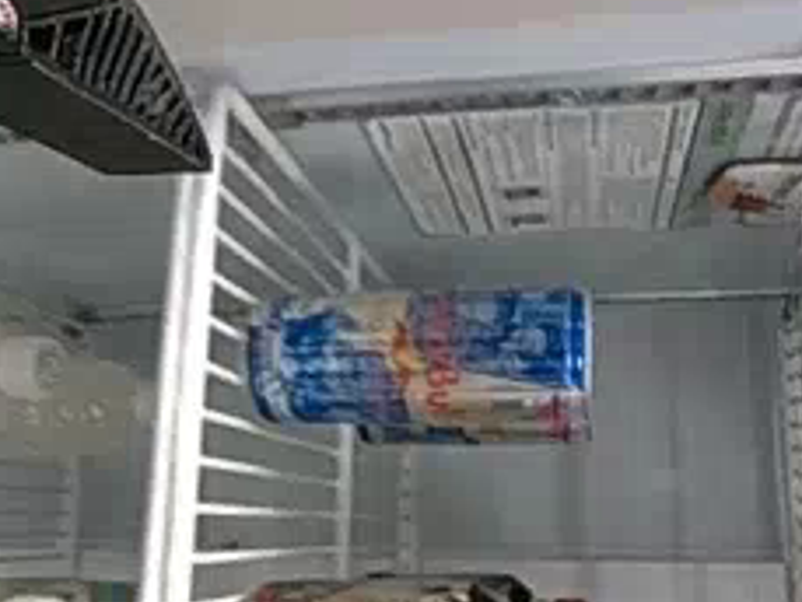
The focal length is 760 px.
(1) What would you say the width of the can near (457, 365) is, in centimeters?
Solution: 5.7
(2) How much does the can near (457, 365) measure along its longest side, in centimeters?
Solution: 13.1
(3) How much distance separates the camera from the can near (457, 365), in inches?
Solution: 11.1
